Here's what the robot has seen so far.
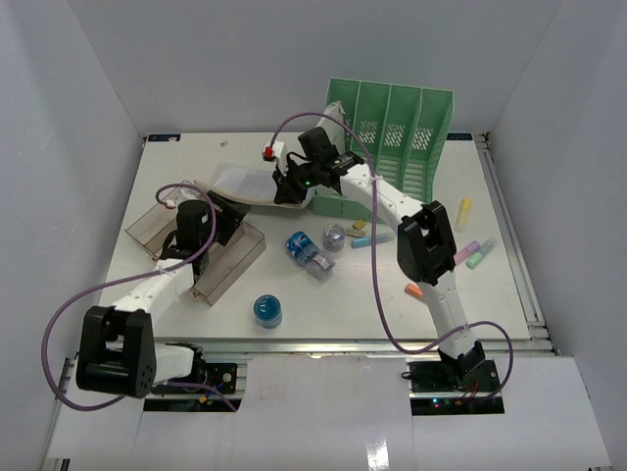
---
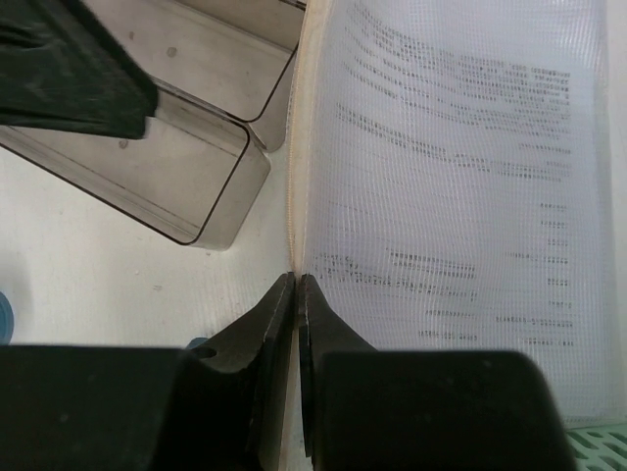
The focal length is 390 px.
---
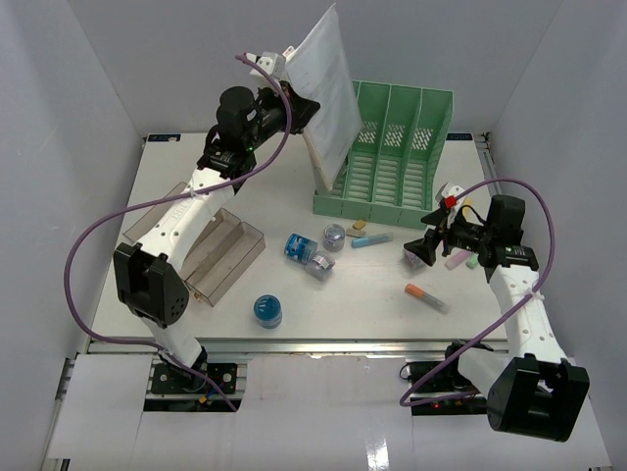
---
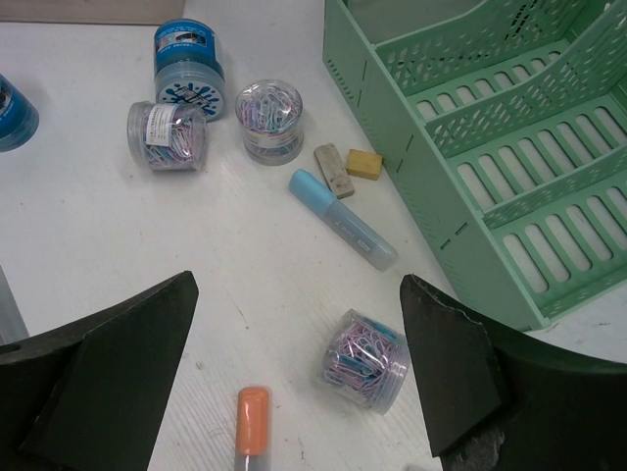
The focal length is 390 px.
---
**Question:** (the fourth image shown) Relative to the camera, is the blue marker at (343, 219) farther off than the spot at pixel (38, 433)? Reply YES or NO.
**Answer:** YES.

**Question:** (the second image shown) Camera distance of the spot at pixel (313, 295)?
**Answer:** I'd say 11.8 cm.

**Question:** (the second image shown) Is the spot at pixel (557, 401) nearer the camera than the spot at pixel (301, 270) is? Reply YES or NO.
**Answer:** NO.

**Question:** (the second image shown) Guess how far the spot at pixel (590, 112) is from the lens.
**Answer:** The camera is 25.8 cm from the spot at pixel (590, 112).

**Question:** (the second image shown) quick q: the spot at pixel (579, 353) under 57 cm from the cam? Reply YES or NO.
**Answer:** YES.

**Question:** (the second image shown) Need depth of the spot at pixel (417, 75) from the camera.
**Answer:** Depth: 24.1 cm.

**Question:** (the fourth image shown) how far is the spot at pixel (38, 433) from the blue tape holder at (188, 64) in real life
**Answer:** That's roughly 33.3 cm.

